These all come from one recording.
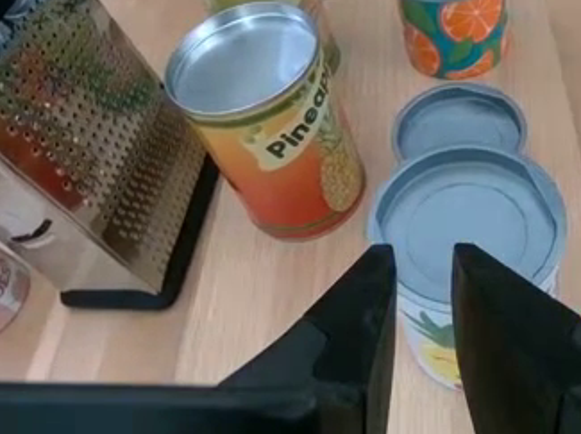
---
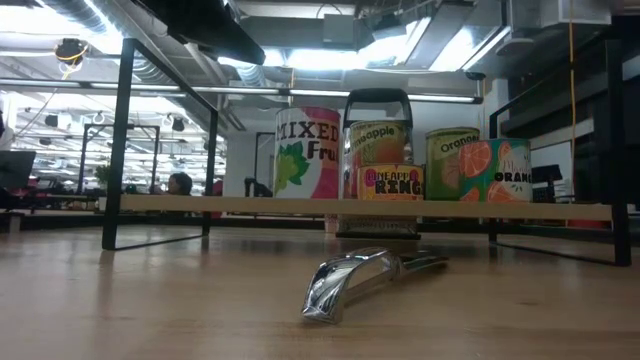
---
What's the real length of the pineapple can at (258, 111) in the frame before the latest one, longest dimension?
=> It's 4.6 in long.
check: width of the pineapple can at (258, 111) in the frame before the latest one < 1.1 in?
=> No.
